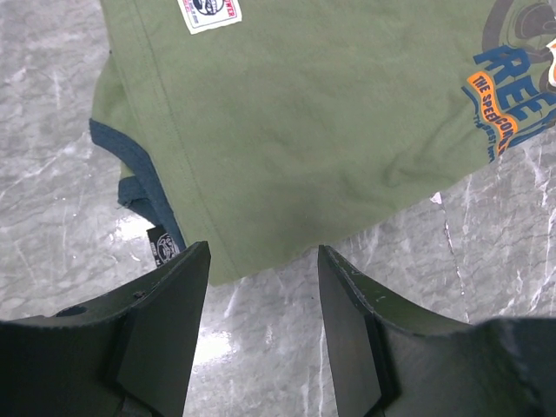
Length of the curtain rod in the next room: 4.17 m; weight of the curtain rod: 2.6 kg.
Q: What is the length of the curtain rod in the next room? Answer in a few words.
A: 4.17 m
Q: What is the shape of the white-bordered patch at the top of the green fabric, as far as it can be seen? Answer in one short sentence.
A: It looks rectangular.
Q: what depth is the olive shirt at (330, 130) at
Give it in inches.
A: 10.1
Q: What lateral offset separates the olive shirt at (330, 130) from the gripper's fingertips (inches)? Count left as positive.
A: -1.8
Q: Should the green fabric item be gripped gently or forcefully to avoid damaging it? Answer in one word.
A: Gently
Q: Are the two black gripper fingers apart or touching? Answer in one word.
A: Apart
